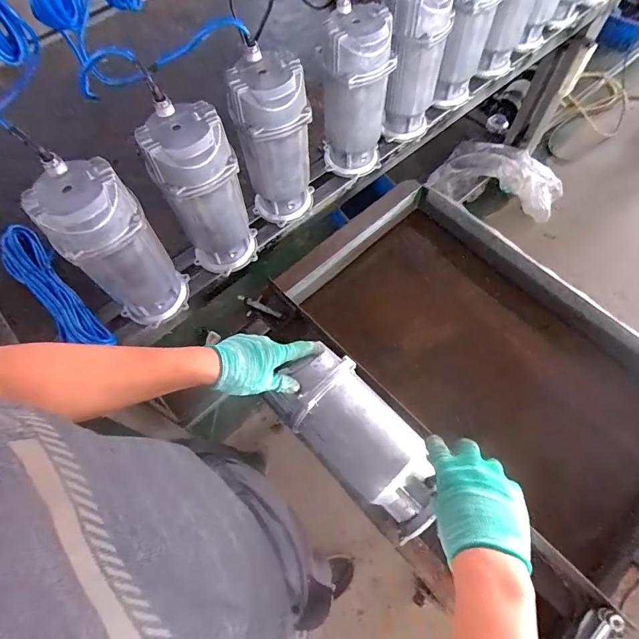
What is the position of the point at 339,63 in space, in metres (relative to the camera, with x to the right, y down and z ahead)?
(0.035, -0.447, 0.707)

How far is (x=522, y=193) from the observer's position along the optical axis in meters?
1.806

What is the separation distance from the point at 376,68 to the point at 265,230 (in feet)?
1.214

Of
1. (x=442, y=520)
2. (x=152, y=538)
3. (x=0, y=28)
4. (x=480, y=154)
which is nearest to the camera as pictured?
(x=152, y=538)

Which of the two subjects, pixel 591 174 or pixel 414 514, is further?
pixel 591 174

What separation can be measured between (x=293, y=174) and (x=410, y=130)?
0.378 meters

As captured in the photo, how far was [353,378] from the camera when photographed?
2.025 ft

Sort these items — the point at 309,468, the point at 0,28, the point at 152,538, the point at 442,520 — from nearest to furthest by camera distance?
the point at 152,538 → the point at 442,520 → the point at 0,28 → the point at 309,468

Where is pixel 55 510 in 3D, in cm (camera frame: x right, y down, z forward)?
(-15.5, 11.3, 23.8)

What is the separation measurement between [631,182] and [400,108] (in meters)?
1.702

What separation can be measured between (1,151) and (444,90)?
1.284m

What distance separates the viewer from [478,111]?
2.110 metres

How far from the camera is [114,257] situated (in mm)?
591

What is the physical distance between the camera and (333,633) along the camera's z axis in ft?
4.106

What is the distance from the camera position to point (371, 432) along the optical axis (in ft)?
1.882

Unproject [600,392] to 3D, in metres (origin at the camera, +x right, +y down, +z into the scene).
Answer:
(0.566, 0.147, 0.813)

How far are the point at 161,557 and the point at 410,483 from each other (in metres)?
0.361

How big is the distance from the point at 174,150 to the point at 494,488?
58.8 centimetres

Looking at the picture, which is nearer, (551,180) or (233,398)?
(233,398)

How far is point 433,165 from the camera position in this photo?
202.1cm

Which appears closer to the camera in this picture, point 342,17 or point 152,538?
point 152,538

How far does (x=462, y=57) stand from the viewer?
0.921m

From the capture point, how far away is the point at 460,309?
0.931 metres
